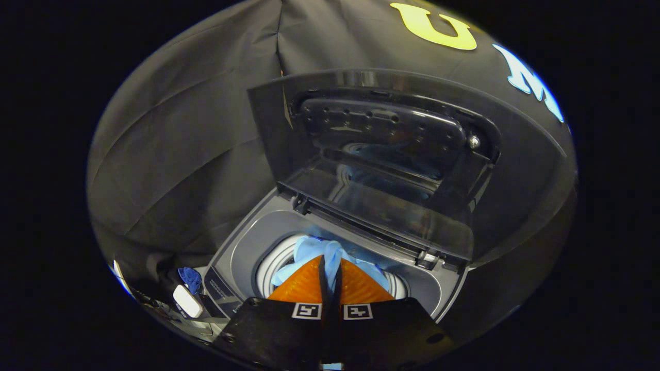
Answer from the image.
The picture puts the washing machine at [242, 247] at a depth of 24.0 centimeters.
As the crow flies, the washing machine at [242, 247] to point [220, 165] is 44.2 centimeters.
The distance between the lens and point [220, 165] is 51.4 centimeters.
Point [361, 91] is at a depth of 10.4 centimeters.
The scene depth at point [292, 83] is 12.5 centimeters.
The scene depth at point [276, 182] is 28.6 centimeters.
